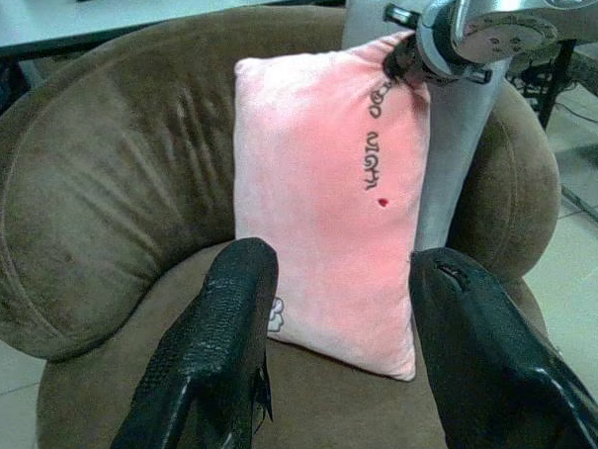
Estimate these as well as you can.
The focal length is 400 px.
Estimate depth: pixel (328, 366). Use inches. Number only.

21.4

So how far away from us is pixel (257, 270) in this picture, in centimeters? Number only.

8.1

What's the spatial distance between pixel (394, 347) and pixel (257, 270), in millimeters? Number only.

465

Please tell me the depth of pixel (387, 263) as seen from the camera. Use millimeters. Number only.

478

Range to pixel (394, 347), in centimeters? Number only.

50.3

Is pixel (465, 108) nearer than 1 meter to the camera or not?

yep

